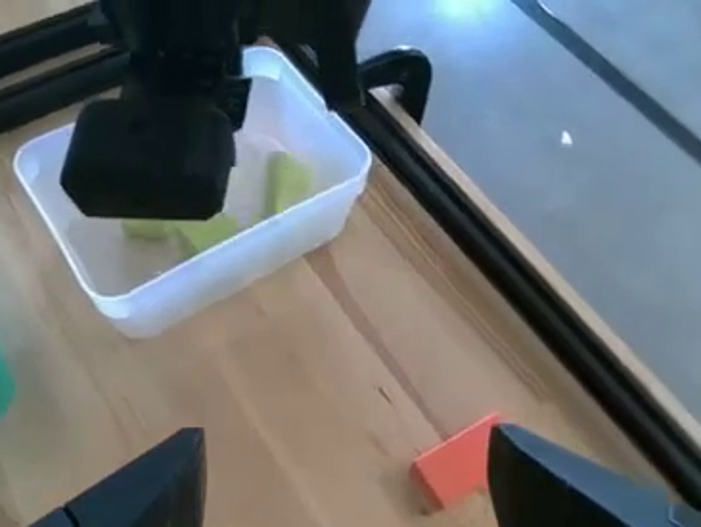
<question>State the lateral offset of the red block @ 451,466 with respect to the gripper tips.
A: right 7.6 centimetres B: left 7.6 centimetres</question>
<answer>A</answer>
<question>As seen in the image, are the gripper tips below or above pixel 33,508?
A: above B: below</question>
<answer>A</answer>
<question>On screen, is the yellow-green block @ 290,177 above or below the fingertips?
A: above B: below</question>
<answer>A</answer>
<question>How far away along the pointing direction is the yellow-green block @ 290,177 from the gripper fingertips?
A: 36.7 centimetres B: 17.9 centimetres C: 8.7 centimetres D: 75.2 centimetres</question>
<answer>A</answer>
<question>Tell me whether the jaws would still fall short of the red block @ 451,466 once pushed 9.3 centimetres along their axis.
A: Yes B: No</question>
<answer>A</answer>
